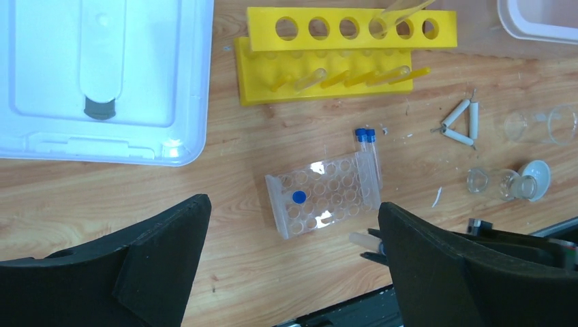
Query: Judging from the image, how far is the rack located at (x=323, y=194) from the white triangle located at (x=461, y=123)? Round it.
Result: About 25 cm
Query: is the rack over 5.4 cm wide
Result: Yes
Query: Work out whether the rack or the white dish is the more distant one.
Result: The white dish
